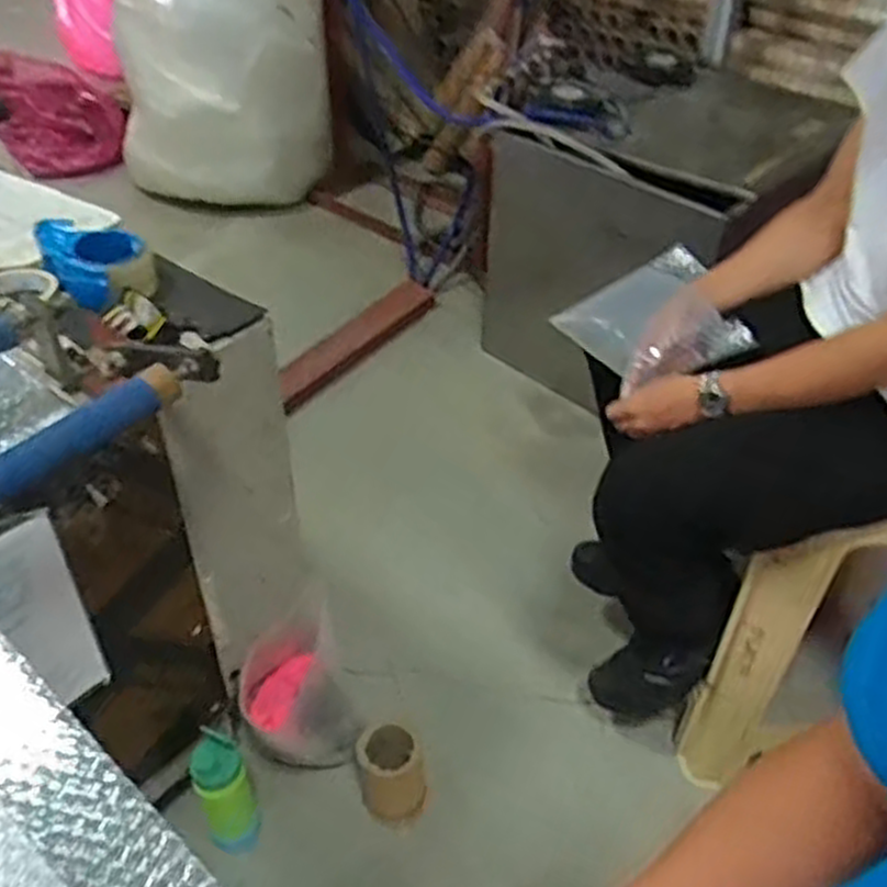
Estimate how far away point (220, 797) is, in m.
1.230
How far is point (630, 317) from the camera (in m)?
1.206
